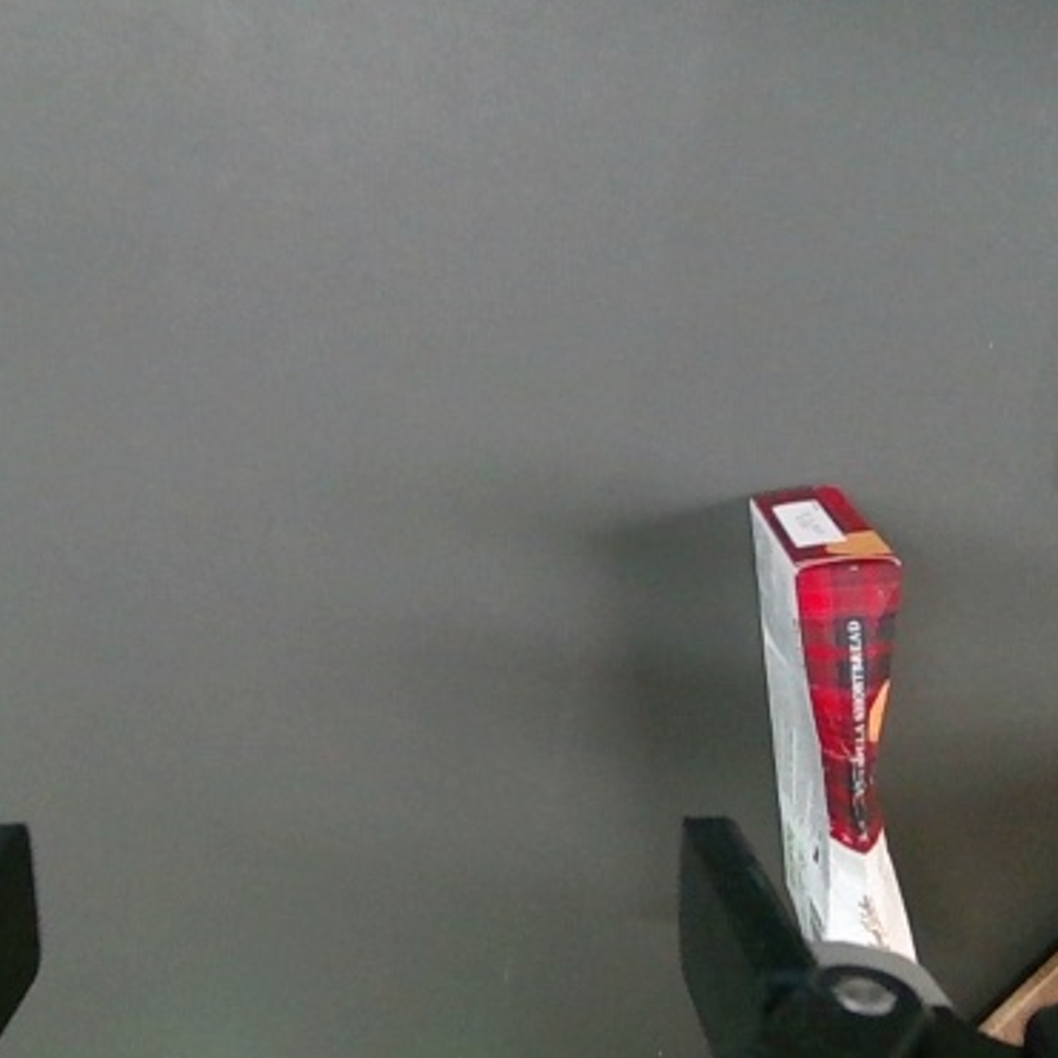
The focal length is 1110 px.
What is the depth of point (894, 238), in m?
0.49
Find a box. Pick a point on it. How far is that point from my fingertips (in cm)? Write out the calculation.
Where the fingertips would meet: pixel (348, 831), depth ≈ 16.3 cm
Box: pixel (842, 702), depth ≈ 43.3 cm
Forward = object depth - fingertip depth = 43.3 - 16.3 = 27.0 cm
Right of the fingertips ≈ 17.4 cm
Down from the fingertips ≈ 3.6 cm
Distance = sqrt(forward^2 + right^2 + down^2) = sqrt(27.0^2 + 17.4^2 + 3.6^2) = 32.3 cm
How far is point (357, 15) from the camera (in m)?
0.49
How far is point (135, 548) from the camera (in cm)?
55.7
